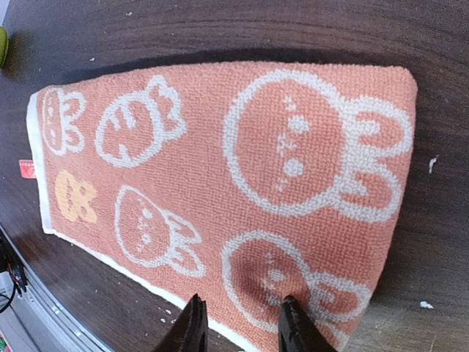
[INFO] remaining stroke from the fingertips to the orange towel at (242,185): 0.9in
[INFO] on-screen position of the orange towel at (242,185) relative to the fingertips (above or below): above
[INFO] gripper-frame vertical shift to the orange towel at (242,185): up: 1.8in
